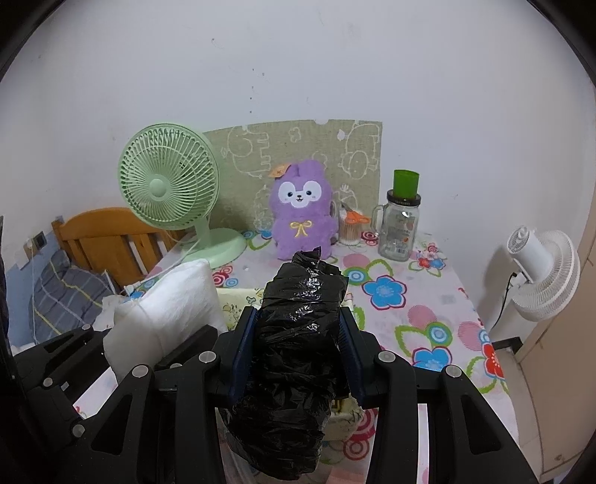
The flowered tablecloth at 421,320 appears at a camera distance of 32.3 cm.
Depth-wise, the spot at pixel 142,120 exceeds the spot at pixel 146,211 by 9.8 cm.
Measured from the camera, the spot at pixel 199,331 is 12.3 cm away.
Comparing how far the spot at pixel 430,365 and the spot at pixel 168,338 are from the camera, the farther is the spot at pixel 430,365.
